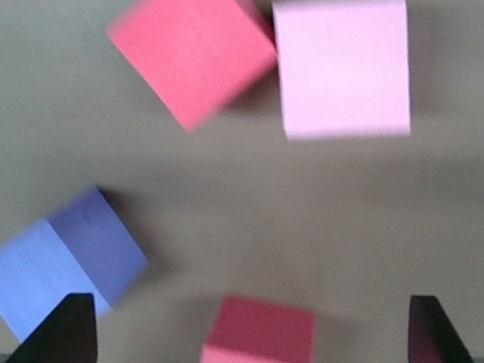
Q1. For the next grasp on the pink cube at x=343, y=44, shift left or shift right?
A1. Right.

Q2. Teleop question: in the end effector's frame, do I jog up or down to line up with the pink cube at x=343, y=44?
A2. Up.

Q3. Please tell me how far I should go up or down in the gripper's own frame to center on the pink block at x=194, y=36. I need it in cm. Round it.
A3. Up: 10 cm.

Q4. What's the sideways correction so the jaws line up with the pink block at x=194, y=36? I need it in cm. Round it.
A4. Left: 3 cm.

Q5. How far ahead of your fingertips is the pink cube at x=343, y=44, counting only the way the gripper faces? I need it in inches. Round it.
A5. 4 in.

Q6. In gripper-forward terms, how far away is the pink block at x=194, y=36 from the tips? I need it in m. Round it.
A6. 0.10 m.

